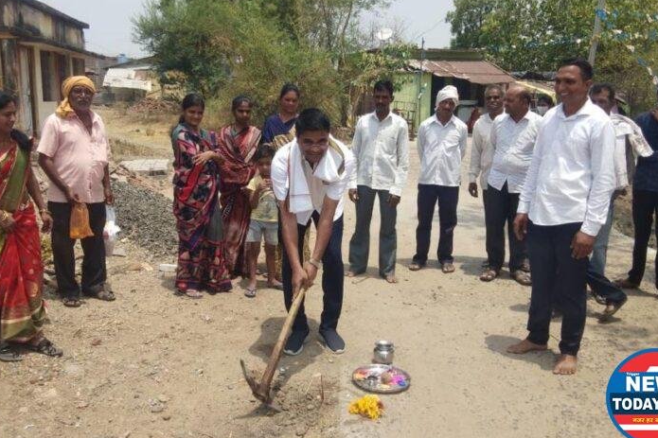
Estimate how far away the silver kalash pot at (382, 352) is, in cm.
369.7
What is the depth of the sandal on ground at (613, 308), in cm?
433.6
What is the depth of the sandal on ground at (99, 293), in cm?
474.2
